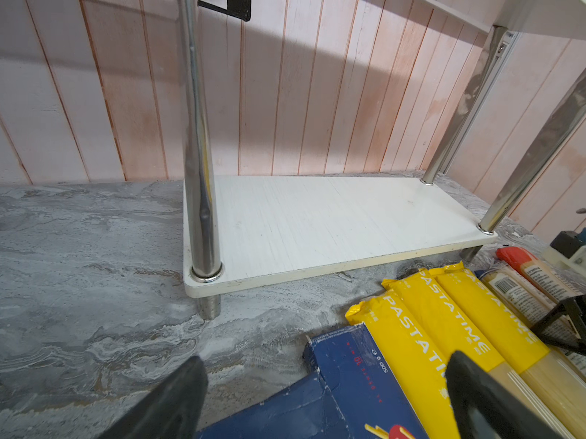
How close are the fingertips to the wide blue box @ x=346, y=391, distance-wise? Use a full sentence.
The distance separating the wide blue box @ x=346, y=391 from the fingertips is 14.4 centimetres.
